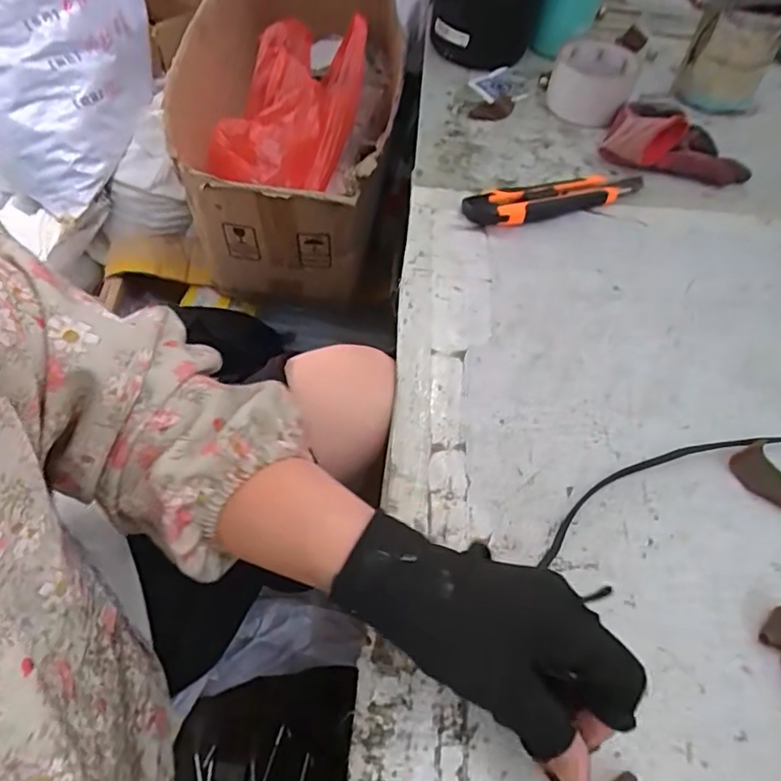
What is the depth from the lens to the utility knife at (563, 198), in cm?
52.4
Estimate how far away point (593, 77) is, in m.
0.572
